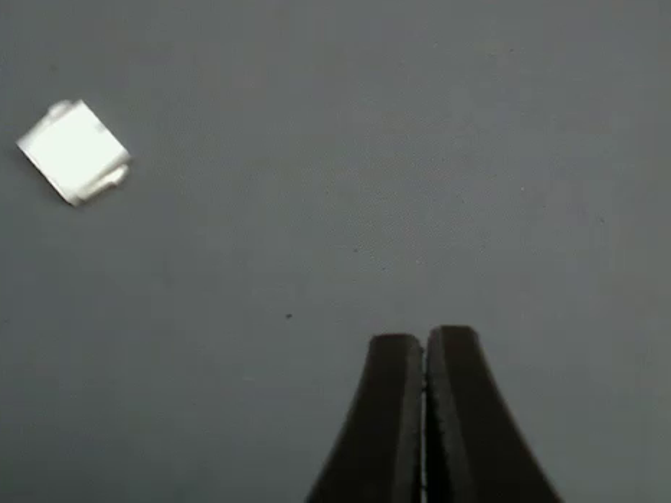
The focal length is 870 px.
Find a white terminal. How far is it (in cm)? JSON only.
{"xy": [75, 153], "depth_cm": 28.1}
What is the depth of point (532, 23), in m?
0.318
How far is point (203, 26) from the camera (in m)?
0.306
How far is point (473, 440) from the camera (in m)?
0.137
